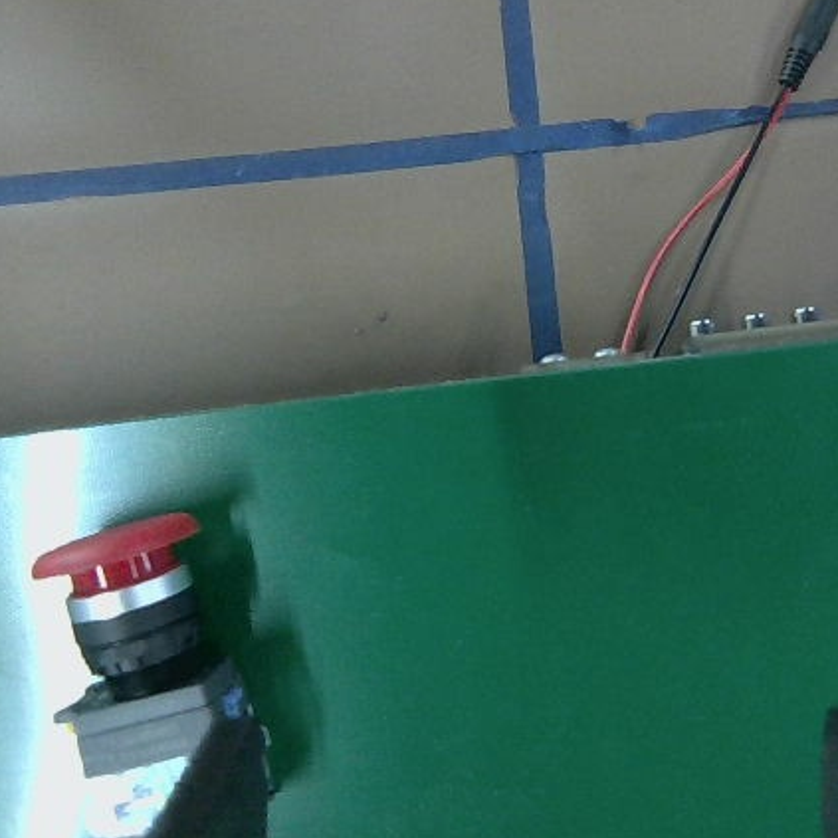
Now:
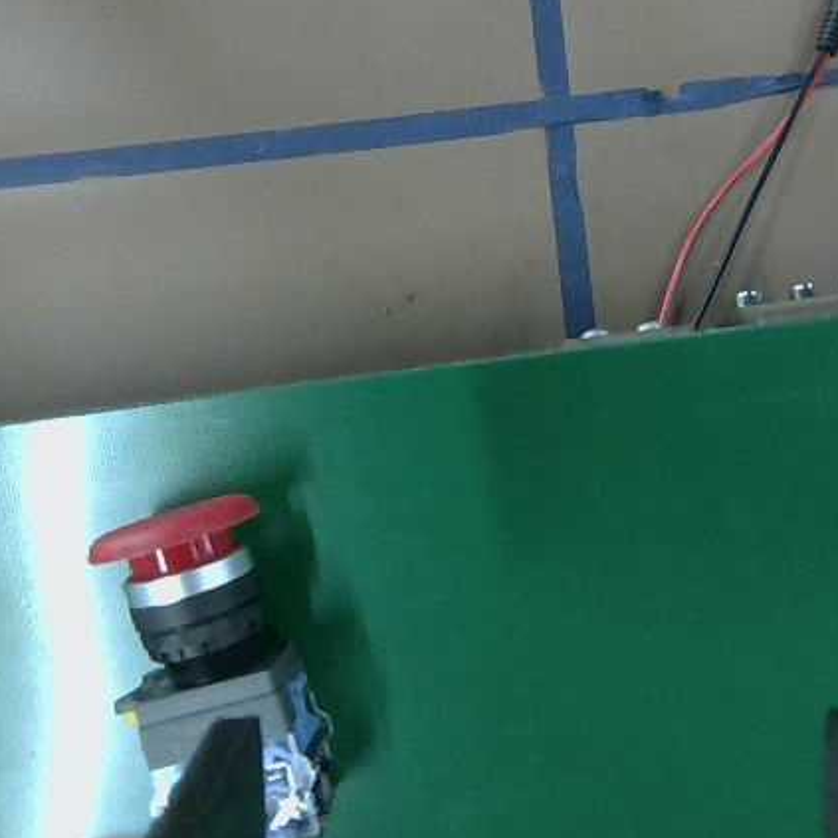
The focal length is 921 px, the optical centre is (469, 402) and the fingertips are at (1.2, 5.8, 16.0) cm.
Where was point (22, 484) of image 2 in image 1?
out of view
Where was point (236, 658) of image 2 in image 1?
[171, 672]
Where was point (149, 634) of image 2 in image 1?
[88, 648]
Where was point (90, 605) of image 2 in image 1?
[33, 619]
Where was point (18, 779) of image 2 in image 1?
out of view
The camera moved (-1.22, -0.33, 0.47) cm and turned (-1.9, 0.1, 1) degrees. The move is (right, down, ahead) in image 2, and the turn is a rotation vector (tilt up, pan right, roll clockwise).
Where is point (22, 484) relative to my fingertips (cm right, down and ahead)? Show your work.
In image 1: out of view, so can't triangulate
Estimated depth ≈ 23.5 cm
Right of the camera = (x - centre x) * depth / focal length = (22 - 469) * 23.5 / 921 = -11.4 cm
Down from the camera = (y - centre y) * depth / focal length = (484 - 402) * 23.5 / 921 = 2.1 cm
Offset = (right, down, depth) - fingertips = (-11.4, 2.1, 23.5) - (1.2, 5.8, 16.0) = (-12.6, -3.7, 7.5) cm
Between the fingers? no
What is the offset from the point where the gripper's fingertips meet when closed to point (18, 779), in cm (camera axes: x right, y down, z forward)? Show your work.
In image 1: out of view, so can't triangulate
Estimated depth ≈ 23.1 cm
Right of the camera = (x - centre x) * depth / focal length = (18 - 469) * 23.1 / 921 = -11.3 cm
Down from the camera = (y - centre y) * depth / focal length = (779 - 402) * 23.1 / 921 = 9.5 cm
Offset = (right, down, depth) - fingertips = (-11.3, 9.5, 23.1) - (1.2, 5.8, 16.0) = (-12.5, 3.7, 7.1) cm
Between the fingers? no
